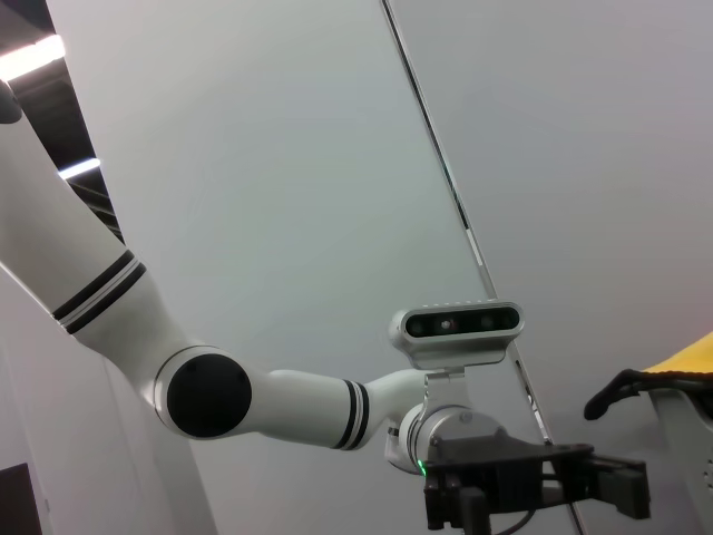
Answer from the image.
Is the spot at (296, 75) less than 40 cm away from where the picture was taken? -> Nope
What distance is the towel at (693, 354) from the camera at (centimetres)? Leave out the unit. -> 53.3
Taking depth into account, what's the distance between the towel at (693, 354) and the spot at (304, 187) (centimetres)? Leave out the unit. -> 44.8
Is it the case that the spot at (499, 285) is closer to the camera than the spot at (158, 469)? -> Yep
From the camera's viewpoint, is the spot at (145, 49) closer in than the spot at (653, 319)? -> Nope
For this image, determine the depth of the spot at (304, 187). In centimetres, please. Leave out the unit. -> 79.2
